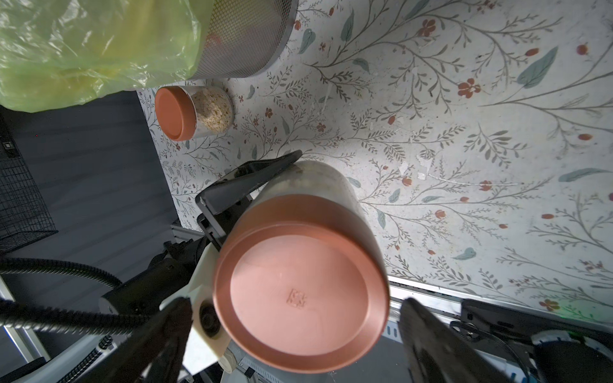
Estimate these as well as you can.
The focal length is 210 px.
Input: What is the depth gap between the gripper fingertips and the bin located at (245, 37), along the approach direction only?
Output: 25.0cm
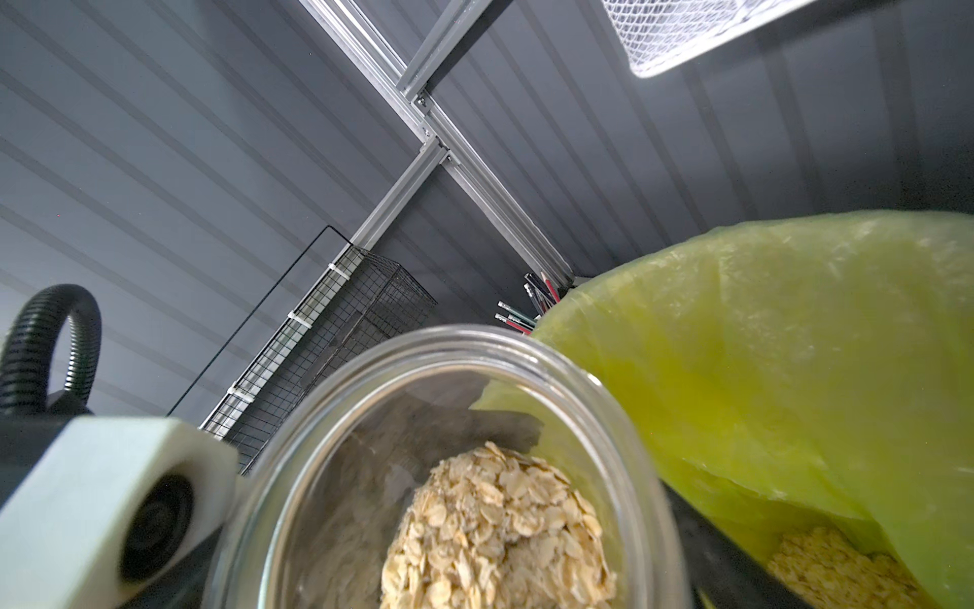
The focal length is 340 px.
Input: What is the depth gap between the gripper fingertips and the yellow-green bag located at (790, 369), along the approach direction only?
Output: 7.6cm
